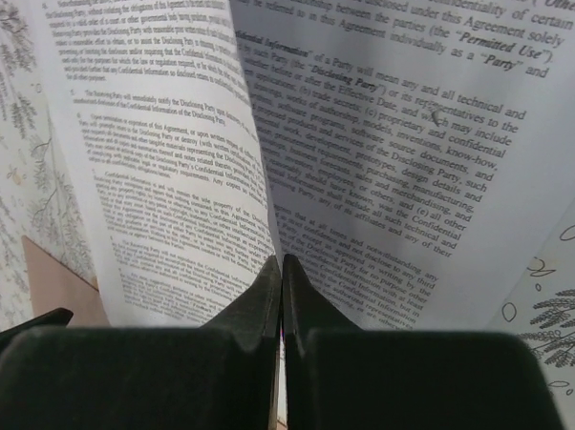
- viewer distance to the surface at (x=236, y=221): 0.19 metres
- which farther the surface at (x=503, y=266) vs the surface at (x=294, y=155): The surface at (x=294, y=155)
- sensor-to-surface at (x=464, y=388) distance: 0.03 metres
- the surface at (x=389, y=118) observed depth: 0.13 metres
- the surface at (x=436, y=81) distance to camera: 0.12 metres
- Euclidean the surface at (x=294, y=155)–the surface at (x=236, y=221): 0.05 metres
- 3D dist the surface at (x=503, y=266) to the surface at (x=464, y=388): 0.12 metres
